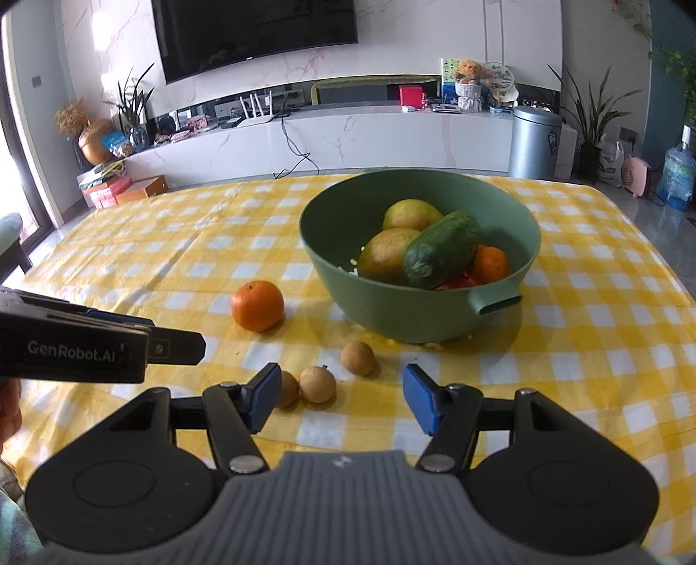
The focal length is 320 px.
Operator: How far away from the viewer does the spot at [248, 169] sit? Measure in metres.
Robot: 1.740 metres
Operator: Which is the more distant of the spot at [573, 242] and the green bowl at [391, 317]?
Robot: the spot at [573, 242]
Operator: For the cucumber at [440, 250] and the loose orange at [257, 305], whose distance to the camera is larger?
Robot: the loose orange
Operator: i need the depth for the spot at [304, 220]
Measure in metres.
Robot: 0.266 metres
